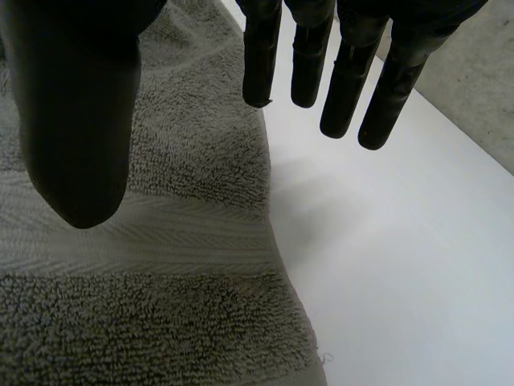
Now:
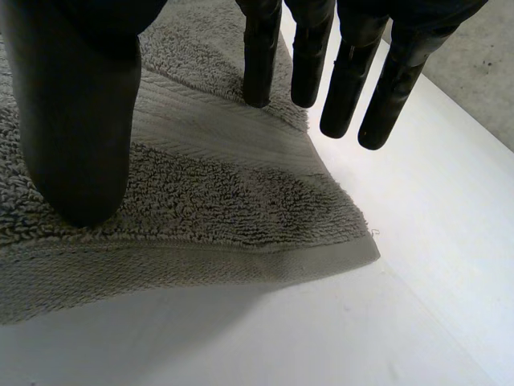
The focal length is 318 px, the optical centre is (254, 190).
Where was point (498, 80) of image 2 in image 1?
out of view
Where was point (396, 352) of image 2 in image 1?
out of view
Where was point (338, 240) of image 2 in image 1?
[273, 376]
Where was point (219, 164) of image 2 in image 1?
[123, 277]
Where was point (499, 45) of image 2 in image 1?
out of view
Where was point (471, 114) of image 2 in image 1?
[500, 162]
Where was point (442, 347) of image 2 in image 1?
out of view
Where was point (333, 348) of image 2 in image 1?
out of view
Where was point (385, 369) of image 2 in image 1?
out of view
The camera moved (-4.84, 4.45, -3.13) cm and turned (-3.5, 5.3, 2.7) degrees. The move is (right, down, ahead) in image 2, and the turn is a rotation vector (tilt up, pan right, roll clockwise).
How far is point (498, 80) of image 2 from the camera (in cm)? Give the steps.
Match in image 1: out of view, so can't triangulate
Estimated depth ≈ 55.3 cm
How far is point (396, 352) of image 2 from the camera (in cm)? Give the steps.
Match in image 1: out of view, so can't triangulate
Estimated depth ≈ 15.5 cm
